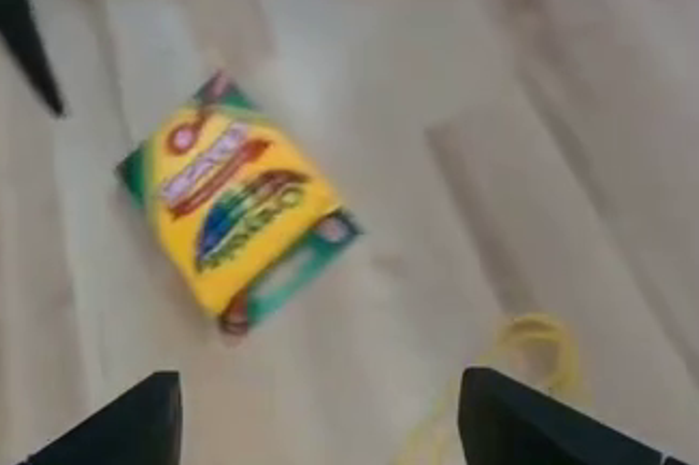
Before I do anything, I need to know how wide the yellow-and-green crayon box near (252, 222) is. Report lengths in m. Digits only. 0.071
